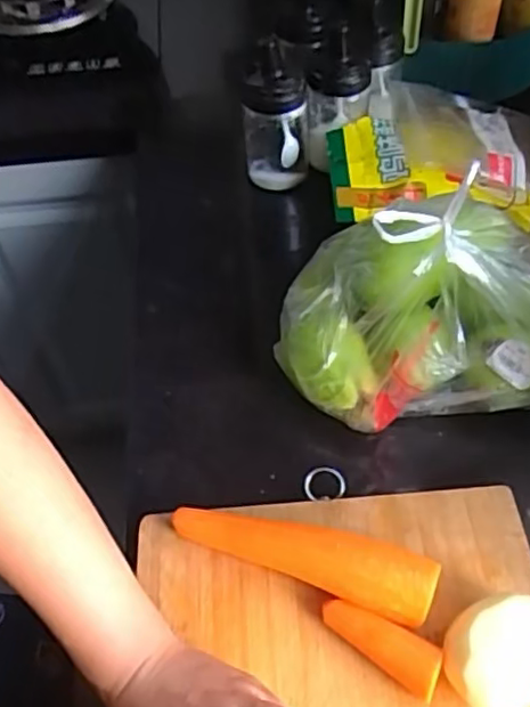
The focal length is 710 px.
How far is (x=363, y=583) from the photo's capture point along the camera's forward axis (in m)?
0.426

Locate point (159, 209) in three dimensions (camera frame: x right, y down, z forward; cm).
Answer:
(-12.6, -17.1, 86.3)

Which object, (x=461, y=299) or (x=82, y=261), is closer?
(x=461, y=299)

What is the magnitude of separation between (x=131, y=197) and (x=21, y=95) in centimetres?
18.1

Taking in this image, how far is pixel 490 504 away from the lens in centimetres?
49.4

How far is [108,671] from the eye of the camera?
39.0cm

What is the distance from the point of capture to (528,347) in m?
0.517

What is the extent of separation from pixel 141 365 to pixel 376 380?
0.621 feet

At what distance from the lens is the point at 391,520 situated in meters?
0.488

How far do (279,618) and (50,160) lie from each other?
608mm

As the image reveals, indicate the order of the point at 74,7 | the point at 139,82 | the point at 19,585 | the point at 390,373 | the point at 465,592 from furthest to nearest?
the point at 74,7
the point at 139,82
the point at 390,373
the point at 465,592
the point at 19,585

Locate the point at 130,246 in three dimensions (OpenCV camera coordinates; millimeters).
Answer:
(-170, -135, 918)

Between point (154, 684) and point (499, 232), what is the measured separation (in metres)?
0.401

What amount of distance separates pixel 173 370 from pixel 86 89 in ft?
1.395

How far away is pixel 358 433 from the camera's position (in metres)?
0.557

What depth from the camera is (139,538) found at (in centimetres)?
49.2

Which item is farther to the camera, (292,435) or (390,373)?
(292,435)

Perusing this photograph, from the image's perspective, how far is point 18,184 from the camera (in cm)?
87.0

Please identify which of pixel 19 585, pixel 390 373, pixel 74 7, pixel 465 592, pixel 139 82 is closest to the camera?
pixel 19 585

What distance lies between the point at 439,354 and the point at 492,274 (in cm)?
7.2

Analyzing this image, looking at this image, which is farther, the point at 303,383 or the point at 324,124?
the point at 324,124

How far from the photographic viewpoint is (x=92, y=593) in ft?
1.259

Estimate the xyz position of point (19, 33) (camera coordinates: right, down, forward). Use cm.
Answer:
(-30.5, -39.8, 92.2)
